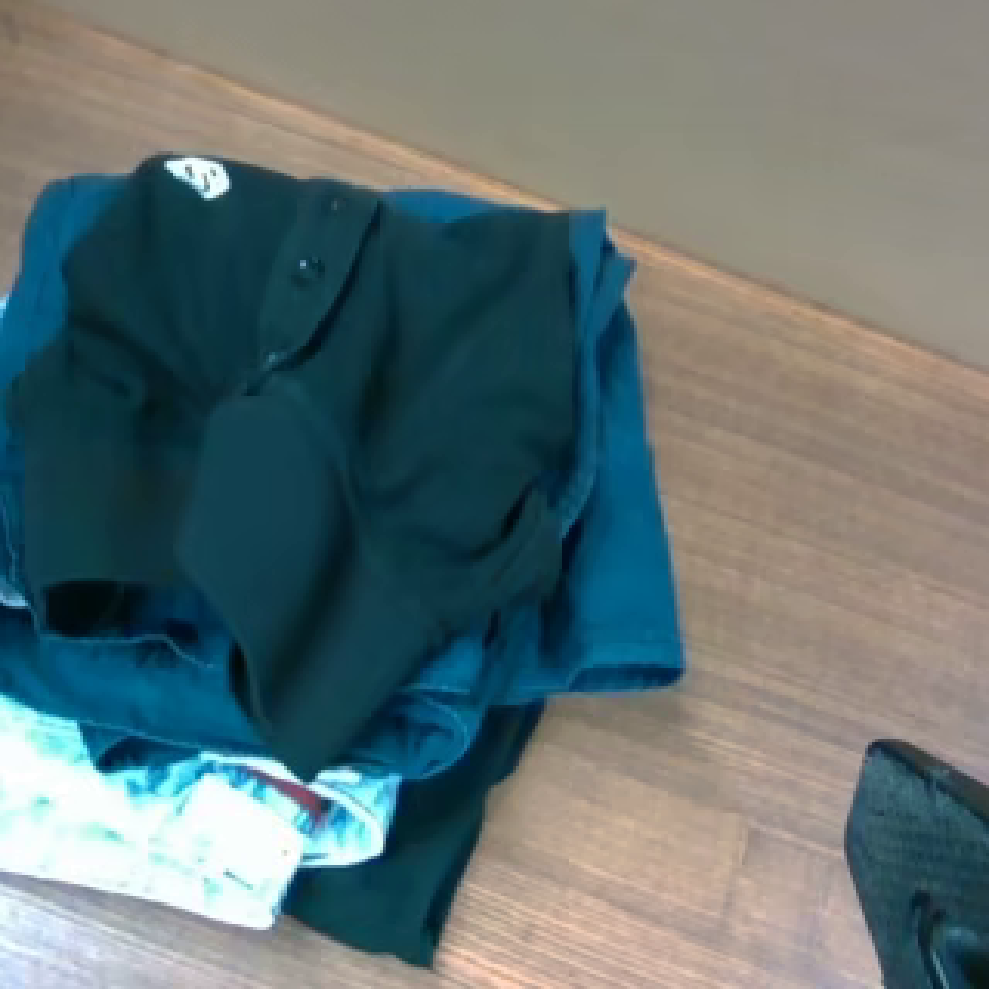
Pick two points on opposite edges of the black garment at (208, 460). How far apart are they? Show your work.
True size ≈ 18.0 cm
Edge pixels: (17, 431), (551, 514)
Size in pixels = √((551 - 17)² + (514 - 431)²) = 540 px
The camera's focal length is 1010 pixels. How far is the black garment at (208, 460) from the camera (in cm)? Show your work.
Depth = focal length × true size / size in pixels = 1010 × 18.0 / 540 = 33.7 cm
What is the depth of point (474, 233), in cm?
38.5
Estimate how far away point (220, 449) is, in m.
0.308
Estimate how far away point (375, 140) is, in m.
0.564
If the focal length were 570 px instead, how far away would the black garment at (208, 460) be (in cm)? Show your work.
Depth = focal length × true size / size in pixels = 570 × 18.0 / 540 = 19.0 cm
